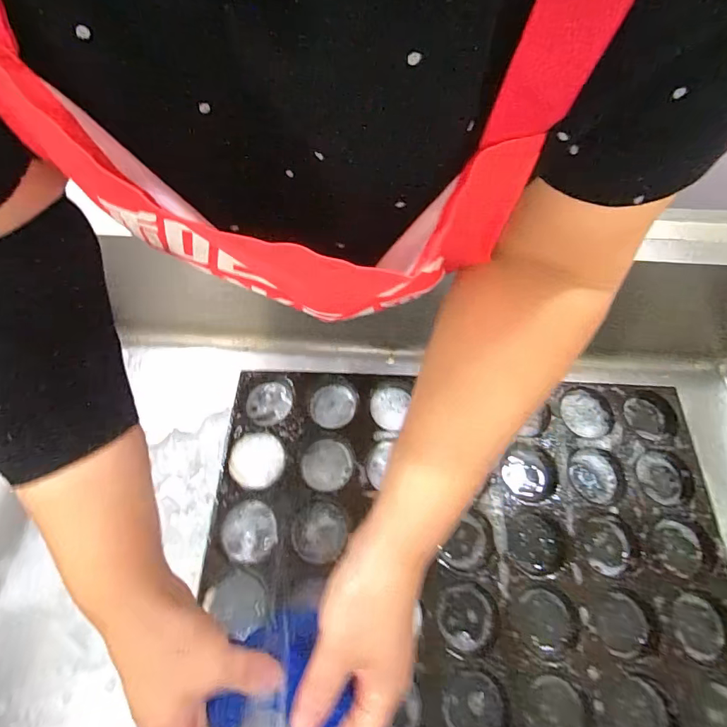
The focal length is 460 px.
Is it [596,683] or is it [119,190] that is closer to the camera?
[119,190]

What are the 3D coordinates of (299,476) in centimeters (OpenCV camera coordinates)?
(-7.8, 13.4, 58.3)

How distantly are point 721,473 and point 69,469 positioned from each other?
0.78 m

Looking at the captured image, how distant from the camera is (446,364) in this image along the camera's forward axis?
0.30m

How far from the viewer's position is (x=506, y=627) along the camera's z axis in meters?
0.53

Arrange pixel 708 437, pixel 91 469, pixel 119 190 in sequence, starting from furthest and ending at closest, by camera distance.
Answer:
pixel 708 437 > pixel 91 469 > pixel 119 190

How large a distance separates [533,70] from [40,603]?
73.3 centimetres

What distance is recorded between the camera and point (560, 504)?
0.56m

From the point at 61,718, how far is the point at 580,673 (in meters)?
0.56

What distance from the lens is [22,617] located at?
1.910ft

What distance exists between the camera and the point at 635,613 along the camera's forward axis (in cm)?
53.4

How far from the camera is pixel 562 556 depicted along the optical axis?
55.4 cm

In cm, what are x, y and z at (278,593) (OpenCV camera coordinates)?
(-9.1, 24.5, 52.8)

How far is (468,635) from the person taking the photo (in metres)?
0.54

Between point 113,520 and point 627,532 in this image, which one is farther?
point 627,532

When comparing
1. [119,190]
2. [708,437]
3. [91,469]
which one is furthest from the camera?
[708,437]

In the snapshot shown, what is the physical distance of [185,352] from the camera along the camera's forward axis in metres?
0.67

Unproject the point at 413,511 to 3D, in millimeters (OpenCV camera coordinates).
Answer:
(31, 88, 291)

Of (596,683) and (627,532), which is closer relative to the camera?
(596,683)

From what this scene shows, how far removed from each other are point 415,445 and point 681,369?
24.69 inches

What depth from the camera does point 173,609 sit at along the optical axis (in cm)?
29.1

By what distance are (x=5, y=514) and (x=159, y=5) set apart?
2.210ft

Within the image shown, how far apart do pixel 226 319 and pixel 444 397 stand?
491 millimetres
